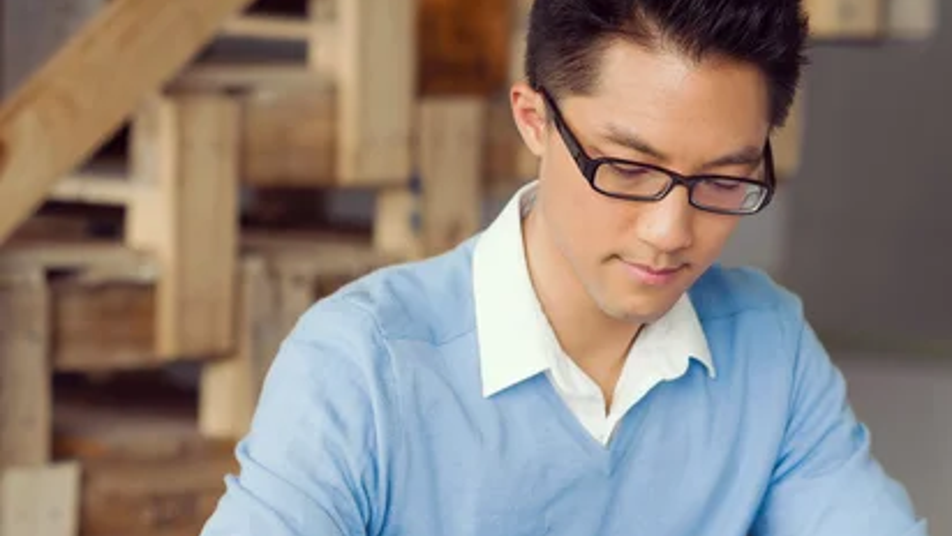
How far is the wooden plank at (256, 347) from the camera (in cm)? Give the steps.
Endpoints: (279, 261), (216, 438)
Physical size ≈ 27.1 cm
Size in the image = sqrt((279 - 216)^2 + (438 - 261)^2) = 188 px
Focal length ≈ 2170 px
Distance = focal length * physical size / size in the image = 2170 * 27.1 / 188 = 312.8 cm
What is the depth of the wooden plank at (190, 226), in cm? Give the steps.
Endpoints: (182, 94), (182, 358)
Physical size ≈ 37.2 cm
Size in the image = 358 - 94 = 264 px
Distance = focal length * physical size / size in the image = 2170 * 37.2 / 264 = 305.8 cm
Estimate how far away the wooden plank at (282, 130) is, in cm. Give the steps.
Endpoints: (287, 89), (287, 186)
Physical size ≈ 14.1 cm
Size in the image = 186 - 89 = 97 px
Distance = focal length * physical size / size in the image = 2170 * 14.1 / 97 = 315.4 cm
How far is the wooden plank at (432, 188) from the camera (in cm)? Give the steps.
Endpoints: (430, 97), (425, 256)
Physical size ≈ 24.1 cm
Size in the image = sqrt((430 - 425)^2 + (256 - 97)^2) = 159 px
Distance = focal length * physical size / size in the image = 2170 * 24.1 / 159 = 328.9 cm
